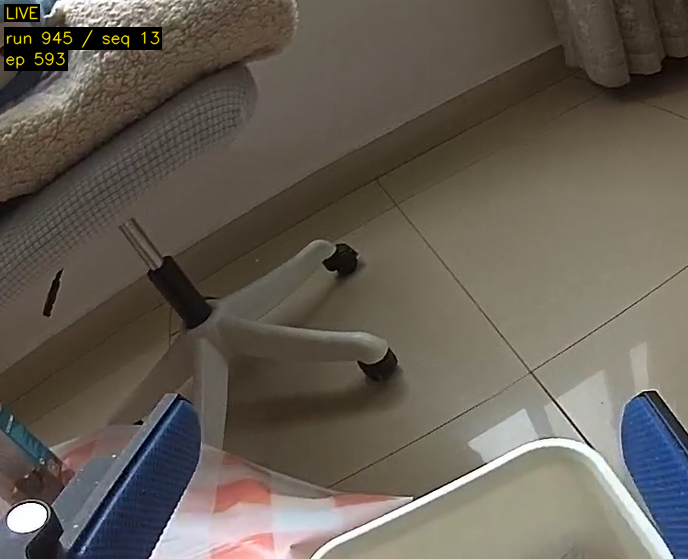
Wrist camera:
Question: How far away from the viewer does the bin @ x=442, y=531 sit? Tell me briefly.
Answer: 0.367 m.

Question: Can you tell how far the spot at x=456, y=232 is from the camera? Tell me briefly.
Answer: Maybe 1.051 m.

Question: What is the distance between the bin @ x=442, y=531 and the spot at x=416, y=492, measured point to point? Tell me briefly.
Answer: Around 0.322 m, point to point.

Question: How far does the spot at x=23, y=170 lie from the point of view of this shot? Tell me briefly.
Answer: Roughly 0.501 m from the viewpoint.

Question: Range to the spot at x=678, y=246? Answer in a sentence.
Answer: It's roughly 0.752 m from the lens.

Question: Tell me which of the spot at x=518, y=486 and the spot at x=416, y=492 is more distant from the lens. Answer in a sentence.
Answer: The spot at x=416, y=492 is deeper.

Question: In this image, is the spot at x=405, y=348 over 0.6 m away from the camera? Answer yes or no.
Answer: Yes.

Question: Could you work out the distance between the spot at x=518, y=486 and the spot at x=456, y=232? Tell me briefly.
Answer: ~0.738 m

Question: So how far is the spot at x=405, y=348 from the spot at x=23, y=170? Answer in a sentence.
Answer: I get 0.606 m.

